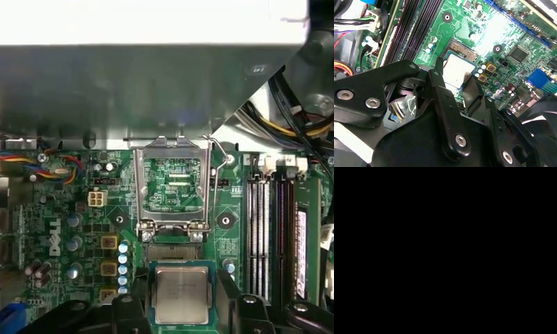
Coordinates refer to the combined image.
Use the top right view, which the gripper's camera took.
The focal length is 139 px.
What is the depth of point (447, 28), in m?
0.16
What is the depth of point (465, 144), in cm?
6.4
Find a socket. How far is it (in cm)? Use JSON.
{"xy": [462, 50], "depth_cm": 17.6}
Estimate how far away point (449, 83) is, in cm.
15.7
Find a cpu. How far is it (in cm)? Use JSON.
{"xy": [456, 71], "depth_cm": 15.1}
